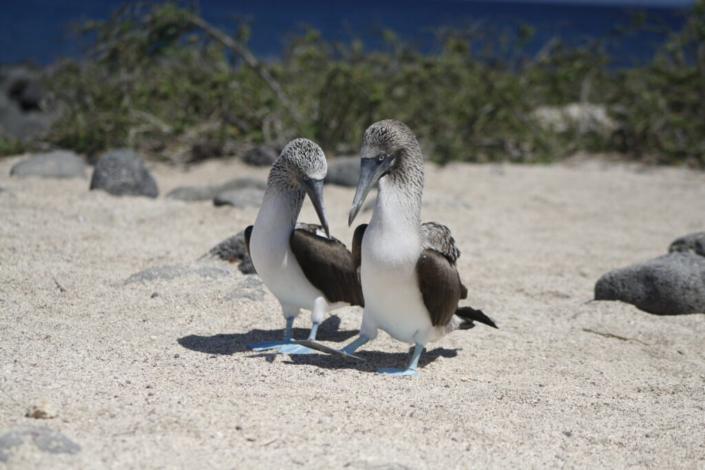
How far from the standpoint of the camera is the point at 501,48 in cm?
1325

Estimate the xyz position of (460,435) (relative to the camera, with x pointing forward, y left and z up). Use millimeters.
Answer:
(3123, -488, -911)

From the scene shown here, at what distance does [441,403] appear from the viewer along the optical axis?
11.4 feet

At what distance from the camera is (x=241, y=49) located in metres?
11.2

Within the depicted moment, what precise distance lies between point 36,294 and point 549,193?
717 cm

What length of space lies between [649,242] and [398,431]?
5.28 m

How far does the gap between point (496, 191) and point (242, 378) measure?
6.83 m

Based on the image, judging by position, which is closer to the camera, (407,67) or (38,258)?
(38,258)

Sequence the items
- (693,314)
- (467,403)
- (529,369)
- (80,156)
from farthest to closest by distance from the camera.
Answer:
(80,156)
(693,314)
(529,369)
(467,403)

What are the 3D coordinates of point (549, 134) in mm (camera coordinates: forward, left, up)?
(12406, -3551, 1810)

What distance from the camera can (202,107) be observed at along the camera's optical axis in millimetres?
11047

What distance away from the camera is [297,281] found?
4051 millimetres

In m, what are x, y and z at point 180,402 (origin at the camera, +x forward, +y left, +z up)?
(3.15, 0.79, -0.76)

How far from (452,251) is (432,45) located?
961cm

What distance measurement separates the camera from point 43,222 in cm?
658

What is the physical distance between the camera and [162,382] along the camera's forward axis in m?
3.38

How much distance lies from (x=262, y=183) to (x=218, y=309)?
14.1ft

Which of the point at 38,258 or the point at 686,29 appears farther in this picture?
the point at 686,29

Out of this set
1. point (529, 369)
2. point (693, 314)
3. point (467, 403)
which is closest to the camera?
point (467, 403)

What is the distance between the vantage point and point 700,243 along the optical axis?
610cm

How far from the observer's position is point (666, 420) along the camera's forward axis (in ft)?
11.6

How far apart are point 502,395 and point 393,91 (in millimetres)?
9197
